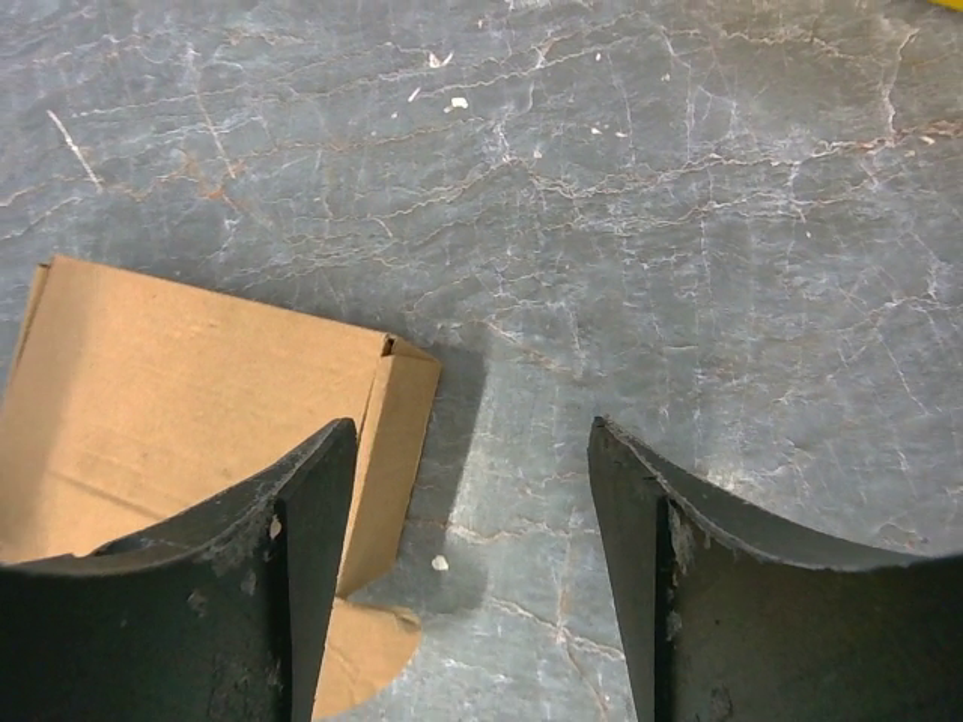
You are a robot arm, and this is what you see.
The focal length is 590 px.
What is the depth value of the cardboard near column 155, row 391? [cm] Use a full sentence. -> As far as I can tell, the cardboard near column 155, row 391 is 23.0cm from the camera.
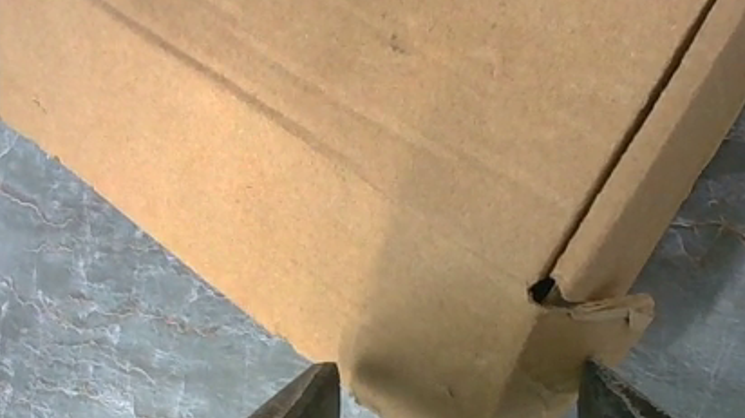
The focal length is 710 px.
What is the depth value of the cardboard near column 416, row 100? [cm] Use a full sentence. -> As far as I can tell, the cardboard is 13.2cm from the camera.
